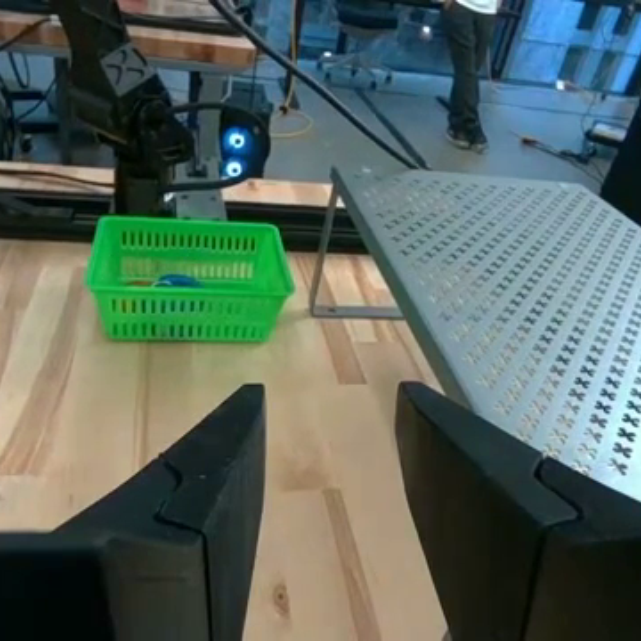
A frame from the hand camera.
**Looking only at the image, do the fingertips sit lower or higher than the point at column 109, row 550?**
In the image, the fingertips appear higher than the point at column 109, row 550.

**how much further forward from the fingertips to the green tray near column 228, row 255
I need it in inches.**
I'd say 16.3 in.

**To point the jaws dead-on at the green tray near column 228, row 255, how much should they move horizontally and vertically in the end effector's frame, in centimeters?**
You'd move 6.5 cm left and 7.3 cm down.

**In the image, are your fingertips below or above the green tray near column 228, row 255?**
The fingertips appear below the green tray near column 228, row 255 in the image.

